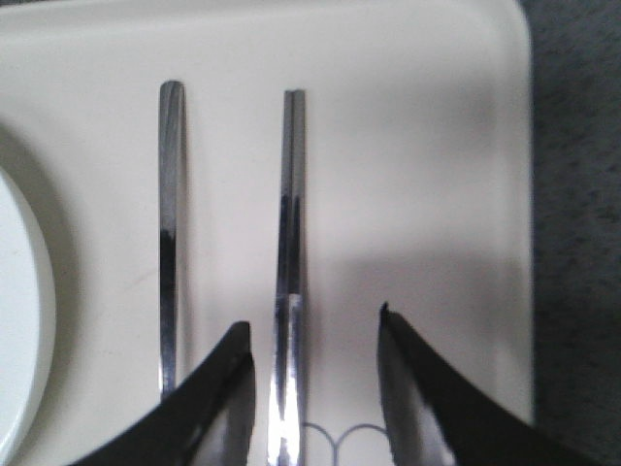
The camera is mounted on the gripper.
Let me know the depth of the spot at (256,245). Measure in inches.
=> 7.1 inches
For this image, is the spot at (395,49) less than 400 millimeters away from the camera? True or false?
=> true
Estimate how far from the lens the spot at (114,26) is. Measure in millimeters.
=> 193 millimeters
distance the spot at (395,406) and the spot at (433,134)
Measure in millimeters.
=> 105 millimeters
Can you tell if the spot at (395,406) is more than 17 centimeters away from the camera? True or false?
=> false
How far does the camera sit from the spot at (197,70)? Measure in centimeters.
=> 18.8 centimeters
